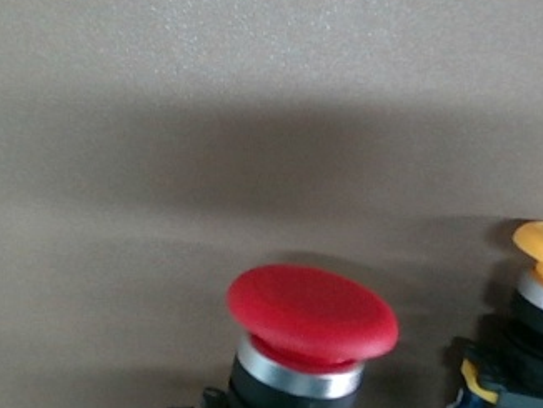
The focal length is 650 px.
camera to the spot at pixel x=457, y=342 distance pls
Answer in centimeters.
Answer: 18.6 centimeters
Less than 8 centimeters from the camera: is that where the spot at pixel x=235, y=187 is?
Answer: No
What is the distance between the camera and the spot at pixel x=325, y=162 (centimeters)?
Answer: 17.8 centimeters
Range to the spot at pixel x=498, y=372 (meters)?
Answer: 0.167 meters
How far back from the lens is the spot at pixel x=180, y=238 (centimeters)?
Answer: 18.4 centimeters
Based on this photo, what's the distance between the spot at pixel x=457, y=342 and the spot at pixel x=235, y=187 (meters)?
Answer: 0.079 meters
